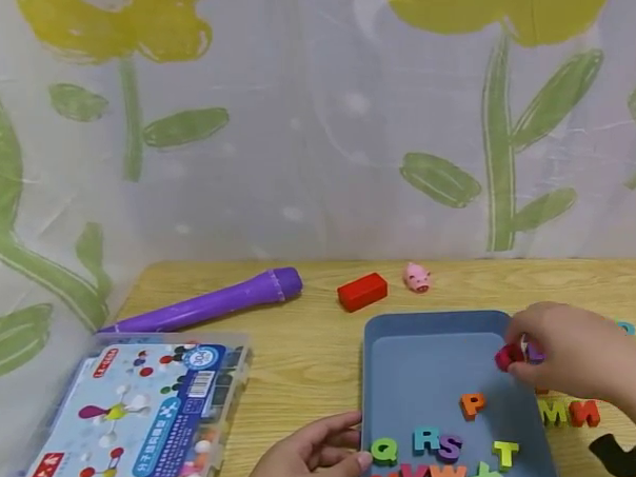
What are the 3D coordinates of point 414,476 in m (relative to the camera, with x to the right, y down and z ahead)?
(0.090, 0.258, 0.481)

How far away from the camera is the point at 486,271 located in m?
0.728

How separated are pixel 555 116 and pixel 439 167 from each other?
15.4cm

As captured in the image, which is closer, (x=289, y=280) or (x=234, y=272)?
(x=289, y=280)

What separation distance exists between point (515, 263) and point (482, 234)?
0.289 ft

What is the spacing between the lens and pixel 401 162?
0.617 m

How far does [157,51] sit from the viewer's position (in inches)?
21.98

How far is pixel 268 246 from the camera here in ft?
2.516

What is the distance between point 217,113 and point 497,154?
0.316 meters

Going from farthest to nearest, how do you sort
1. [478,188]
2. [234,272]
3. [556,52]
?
[234,272] → [478,188] → [556,52]

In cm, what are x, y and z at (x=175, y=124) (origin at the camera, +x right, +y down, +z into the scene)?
(-14.5, -13.4, 62.5)

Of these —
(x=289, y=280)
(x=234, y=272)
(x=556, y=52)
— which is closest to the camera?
(x=556, y=52)

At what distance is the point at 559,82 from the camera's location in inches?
21.03

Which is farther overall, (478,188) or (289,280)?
(289,280)

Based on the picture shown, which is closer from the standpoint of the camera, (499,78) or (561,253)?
(499,78)

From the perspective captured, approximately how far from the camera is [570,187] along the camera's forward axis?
0.639 metres

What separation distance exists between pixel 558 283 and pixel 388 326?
26.3 cm

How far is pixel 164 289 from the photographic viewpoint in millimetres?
775

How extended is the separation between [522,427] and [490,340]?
13.8 centimetres

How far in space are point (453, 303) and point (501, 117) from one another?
28.2 centimetres

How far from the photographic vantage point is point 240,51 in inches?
21.78

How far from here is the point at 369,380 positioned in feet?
1.964

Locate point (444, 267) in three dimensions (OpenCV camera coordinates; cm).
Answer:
(18.3, 4.6, 74.6)
